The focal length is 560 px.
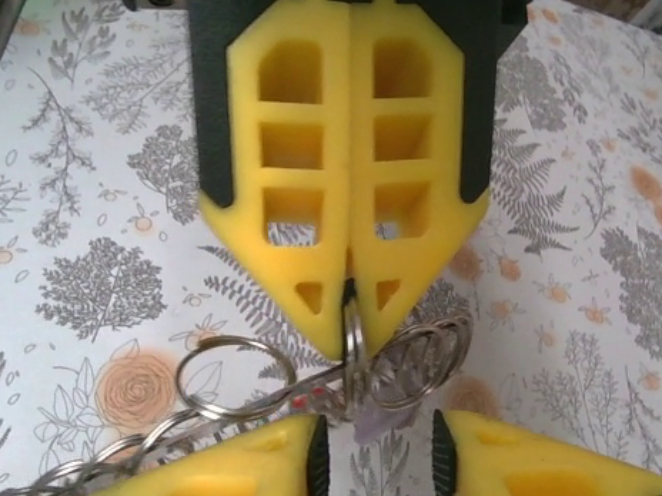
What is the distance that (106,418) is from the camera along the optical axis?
11.17 inches

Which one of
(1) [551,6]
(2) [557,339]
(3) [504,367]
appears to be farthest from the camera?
(1) [551,6]

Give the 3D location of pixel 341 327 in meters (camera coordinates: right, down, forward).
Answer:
(0.002, 0.014, 0.102)

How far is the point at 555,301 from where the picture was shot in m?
0.411

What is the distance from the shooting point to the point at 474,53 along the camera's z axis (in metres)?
0.095

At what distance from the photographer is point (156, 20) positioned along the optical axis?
0.420 meters

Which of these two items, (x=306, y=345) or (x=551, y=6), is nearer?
(x=306, y=345)

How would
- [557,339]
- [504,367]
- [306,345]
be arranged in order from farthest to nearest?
[557,339]
[504,367]
[306,345]

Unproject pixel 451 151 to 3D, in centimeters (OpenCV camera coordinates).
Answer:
(2.2, -1.7, 9.8)

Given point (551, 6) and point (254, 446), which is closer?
point (254, 446)

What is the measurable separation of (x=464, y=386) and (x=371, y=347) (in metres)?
0.269

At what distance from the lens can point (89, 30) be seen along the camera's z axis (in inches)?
15.57

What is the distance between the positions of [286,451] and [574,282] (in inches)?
15.75

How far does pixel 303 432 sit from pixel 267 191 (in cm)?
4.0

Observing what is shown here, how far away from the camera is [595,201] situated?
483mm

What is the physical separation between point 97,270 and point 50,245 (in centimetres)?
2.8

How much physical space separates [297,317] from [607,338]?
38.2 cm

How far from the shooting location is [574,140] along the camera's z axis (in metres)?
0.517

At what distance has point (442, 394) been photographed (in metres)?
0.345

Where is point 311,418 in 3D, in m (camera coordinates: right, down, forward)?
(-0.003, 0.027, 0.088)

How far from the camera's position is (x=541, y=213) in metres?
0.452

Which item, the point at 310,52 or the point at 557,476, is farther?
the point at 310,52

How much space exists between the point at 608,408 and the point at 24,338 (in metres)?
0.364
